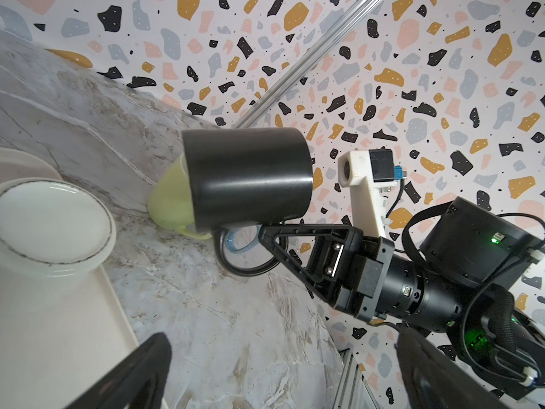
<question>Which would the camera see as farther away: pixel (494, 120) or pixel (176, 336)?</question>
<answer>Pixel (494, 120)</answer>
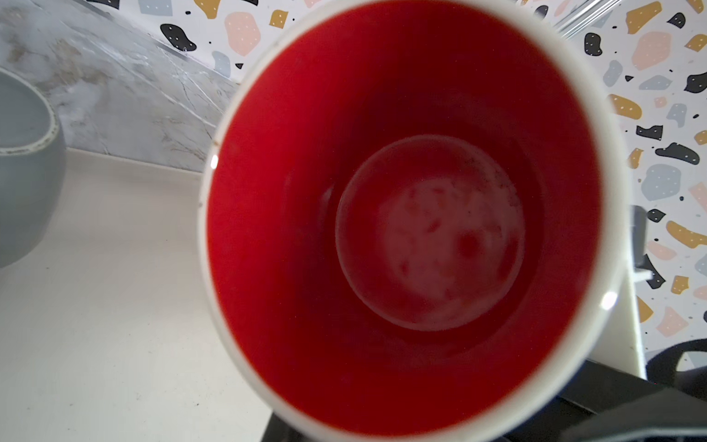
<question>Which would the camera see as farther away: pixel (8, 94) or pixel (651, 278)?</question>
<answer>Pixel (651, 278)</answer>
